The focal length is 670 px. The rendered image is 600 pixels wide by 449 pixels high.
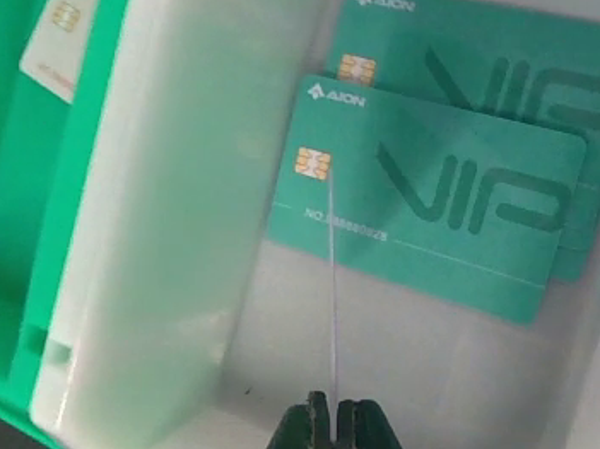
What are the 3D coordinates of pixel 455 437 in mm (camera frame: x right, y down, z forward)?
(45, 62, 195)

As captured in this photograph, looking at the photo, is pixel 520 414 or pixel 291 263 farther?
pixel 291 263

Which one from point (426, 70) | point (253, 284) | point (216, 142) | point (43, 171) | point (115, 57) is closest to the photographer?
point (115, 57)

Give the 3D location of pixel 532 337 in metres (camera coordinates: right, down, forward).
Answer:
(0.065, 0.031, 0.185)

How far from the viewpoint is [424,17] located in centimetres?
19.3

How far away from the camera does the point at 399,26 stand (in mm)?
196

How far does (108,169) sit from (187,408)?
3.50 inches

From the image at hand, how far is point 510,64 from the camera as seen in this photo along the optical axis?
18.4 cm

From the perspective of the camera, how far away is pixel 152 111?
0.485 ft

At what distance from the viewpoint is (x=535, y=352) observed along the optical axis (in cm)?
18.5

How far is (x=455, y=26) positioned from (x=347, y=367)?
0.350ft

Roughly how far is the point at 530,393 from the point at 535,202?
0.175 feet

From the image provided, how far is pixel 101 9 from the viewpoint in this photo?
0.15 metres

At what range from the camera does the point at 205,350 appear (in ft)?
0.67

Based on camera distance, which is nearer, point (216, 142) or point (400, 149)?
point (216, 142)

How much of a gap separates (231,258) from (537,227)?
0.09m

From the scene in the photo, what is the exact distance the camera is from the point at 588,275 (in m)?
0.18

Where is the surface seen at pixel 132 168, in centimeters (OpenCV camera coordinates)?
(-3.7, -1.2, 14.8)

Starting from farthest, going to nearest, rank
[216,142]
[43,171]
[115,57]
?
[43,171] > [216,142] > [115,57]

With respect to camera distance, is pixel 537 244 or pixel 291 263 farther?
pixel 291 263

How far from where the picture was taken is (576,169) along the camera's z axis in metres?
0.18

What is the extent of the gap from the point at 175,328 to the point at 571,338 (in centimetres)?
10.8
